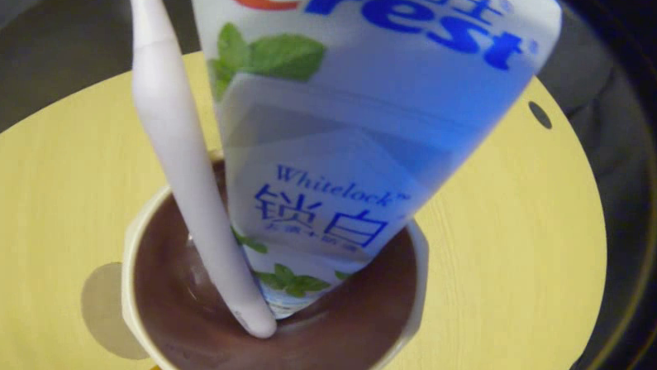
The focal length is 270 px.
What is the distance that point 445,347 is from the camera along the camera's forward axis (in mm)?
168

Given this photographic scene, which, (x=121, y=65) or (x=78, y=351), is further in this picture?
(x=121, y=65)

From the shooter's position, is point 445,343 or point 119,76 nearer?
point 445,343

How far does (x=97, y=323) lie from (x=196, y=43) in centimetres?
32.8

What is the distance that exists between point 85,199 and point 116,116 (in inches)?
4.00

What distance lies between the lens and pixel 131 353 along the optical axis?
4.68 inches

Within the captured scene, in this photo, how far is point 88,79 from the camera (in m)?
0.196

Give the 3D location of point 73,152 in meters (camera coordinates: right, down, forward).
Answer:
(-0.244, -0.048, 0.170)

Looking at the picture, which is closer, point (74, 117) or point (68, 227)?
point (68, 227)

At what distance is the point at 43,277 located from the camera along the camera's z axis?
0.117 meters

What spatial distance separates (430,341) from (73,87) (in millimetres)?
479

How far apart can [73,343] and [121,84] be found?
12.22 inches

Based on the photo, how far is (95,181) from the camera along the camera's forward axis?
0.546ft

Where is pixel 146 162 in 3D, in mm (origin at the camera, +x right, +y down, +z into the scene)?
(-148, -25, 183)

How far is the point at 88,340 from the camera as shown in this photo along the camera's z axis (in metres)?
0.111

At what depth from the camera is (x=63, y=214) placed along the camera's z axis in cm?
14.6

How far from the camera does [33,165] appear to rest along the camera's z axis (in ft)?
0.498

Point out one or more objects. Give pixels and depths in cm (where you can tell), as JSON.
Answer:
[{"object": "white toothbrush", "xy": [178, 123]}, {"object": "wide brown-lined paper cup", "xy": [289, 367]}, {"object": "round grey coaster", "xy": [103, 314], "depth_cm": 12.6}]
